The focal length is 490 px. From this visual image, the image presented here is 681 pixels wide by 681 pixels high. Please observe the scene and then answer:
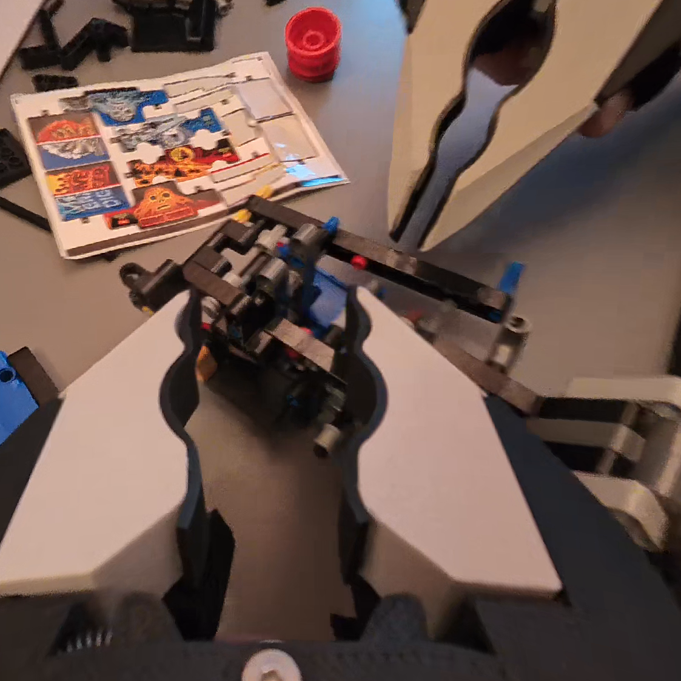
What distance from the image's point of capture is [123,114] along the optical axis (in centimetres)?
24.4

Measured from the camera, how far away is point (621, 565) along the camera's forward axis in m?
0.069

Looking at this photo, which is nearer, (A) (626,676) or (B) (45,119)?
(A) (626,676)

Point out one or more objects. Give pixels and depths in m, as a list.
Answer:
- sticker sheet [172,153]: 0.243 m
- red wheel hub [312,42]: 0.276 m

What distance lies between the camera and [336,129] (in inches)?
10.71

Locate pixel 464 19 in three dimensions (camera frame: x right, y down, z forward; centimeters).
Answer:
(3.7, -10.0, 15.9)

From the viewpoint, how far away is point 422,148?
166 millimetres

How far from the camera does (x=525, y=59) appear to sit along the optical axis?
0.209 metres

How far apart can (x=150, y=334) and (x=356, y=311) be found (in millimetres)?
51

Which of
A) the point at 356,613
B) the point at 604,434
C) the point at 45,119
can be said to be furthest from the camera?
the point at 45,119

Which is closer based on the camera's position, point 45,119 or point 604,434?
point 604,434

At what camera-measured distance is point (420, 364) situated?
104 millimetres

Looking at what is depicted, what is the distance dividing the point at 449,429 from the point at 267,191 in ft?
0.593

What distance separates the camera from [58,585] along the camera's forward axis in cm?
5.7

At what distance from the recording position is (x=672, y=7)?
150mm

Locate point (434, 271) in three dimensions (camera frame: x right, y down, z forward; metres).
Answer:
(0.030, -0.023, 0.172)

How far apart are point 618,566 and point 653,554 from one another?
5.75 inches

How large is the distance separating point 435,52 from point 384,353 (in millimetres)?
112
